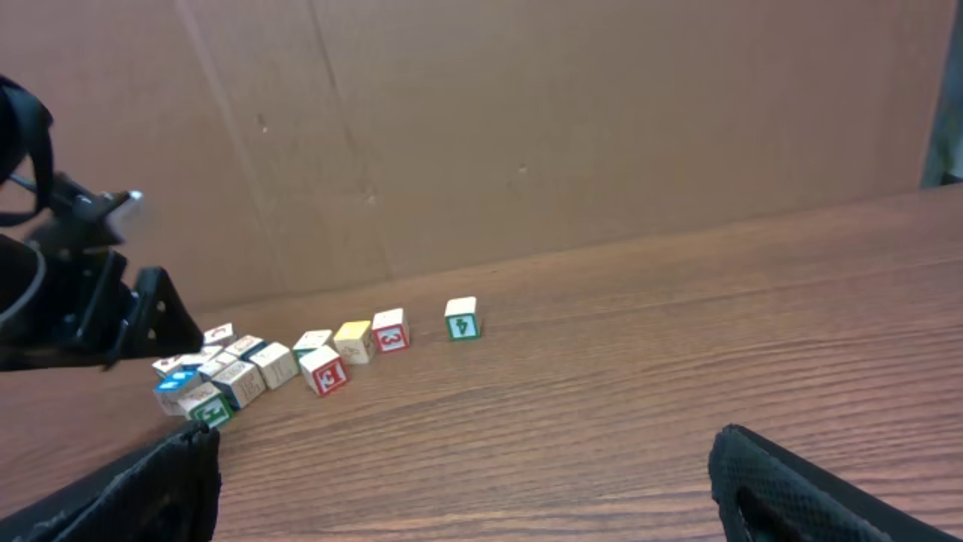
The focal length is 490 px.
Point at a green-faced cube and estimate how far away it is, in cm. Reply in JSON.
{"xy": [462, 324], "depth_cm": 47.7}
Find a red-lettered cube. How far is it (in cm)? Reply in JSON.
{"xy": [322, 366], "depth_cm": 43.8}
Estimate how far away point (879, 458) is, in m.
0.28
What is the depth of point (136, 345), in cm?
31.3
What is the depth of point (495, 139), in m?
0.57
